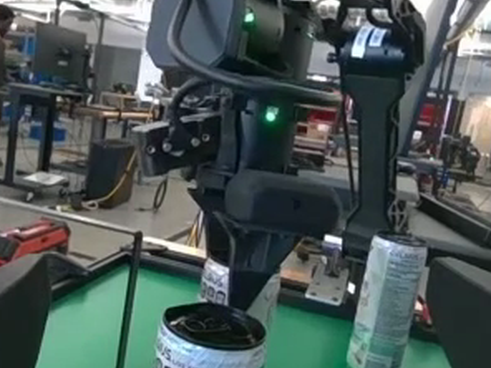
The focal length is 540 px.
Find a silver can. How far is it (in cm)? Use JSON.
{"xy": [395, 264], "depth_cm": 55.5}
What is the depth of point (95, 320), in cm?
61.9
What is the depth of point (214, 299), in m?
0.378
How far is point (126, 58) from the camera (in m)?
5.280
